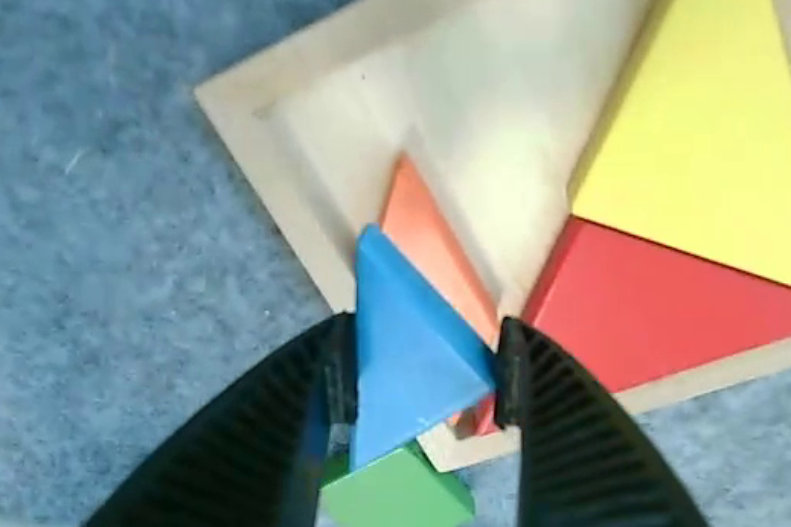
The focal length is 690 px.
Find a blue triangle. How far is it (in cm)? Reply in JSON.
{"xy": [422, 358], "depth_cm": 11.6}
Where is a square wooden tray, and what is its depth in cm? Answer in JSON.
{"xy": [480, 64], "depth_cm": 14.3}
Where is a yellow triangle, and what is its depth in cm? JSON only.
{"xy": [700, 165], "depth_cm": 14.2}
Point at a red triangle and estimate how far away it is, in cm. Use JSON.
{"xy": [642, 309], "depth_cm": 15.8}
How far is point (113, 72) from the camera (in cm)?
15.1
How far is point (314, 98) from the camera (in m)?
0.149
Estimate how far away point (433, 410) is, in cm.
11.8
